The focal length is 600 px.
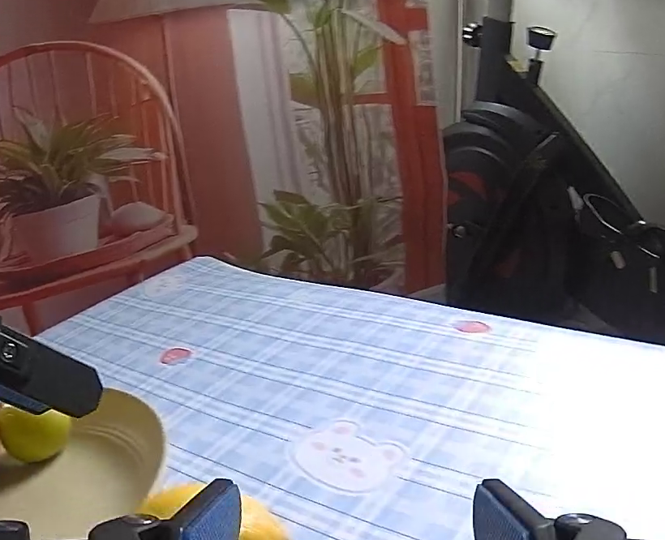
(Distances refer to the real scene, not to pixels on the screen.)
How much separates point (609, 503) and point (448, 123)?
1122 millimetres

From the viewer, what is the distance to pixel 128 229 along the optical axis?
91.2cm

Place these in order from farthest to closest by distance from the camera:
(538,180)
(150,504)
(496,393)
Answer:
(538,180) → (496,393) → (150,504)

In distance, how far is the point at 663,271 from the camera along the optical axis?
85.9cm

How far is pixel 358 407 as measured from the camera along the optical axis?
352 mm

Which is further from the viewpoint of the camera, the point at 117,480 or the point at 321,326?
the point at 321,326

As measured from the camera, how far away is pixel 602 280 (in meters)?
1.017

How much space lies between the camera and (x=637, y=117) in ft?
3.744

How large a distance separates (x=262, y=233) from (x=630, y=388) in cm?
77.4

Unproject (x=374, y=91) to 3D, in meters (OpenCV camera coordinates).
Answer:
(0.073, -0.323, 1.060)

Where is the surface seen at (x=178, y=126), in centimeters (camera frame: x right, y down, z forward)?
(-24.1, -22.9, 91.4)

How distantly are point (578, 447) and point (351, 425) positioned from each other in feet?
0.417

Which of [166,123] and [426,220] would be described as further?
[426,220]

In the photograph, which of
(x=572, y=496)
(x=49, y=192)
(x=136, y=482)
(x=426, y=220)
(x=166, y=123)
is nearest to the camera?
(x=572, y=496)

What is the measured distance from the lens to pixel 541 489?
0.858 feet

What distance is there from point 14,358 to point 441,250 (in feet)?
3.676

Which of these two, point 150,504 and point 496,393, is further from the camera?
point 496,393

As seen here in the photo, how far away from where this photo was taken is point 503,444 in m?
0.298

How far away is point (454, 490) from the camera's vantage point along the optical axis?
271 mm

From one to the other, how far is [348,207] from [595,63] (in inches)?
25.83

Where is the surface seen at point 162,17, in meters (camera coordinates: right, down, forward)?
(-0.261, -0.394, 0.854)

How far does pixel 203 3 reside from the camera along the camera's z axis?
87.9 centimetres

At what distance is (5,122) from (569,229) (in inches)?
38.32
